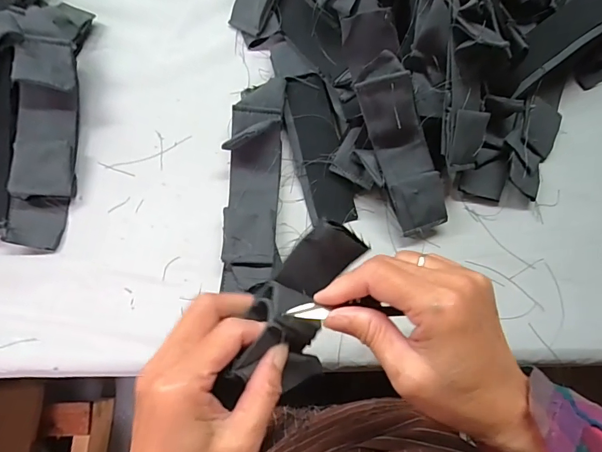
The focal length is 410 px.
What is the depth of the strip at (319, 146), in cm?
40.3
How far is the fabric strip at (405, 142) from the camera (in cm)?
36.0
